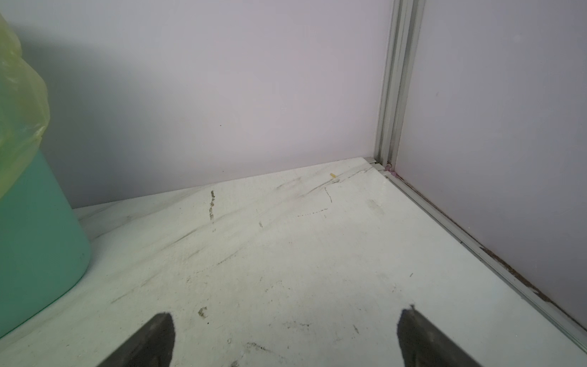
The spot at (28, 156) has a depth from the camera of 18.2 centimetres.
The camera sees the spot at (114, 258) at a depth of 27.1 centimetres.
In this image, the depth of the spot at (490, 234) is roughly 32.0 centimetres.
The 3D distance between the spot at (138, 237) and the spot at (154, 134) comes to 15.5 centimetres.
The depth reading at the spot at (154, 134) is 37.0 centimetres.
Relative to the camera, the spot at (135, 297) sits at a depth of 22.9 centimetres.
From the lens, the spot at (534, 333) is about 19.8 centimetres away.
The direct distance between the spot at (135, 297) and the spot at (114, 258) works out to 7.3 centimetres.
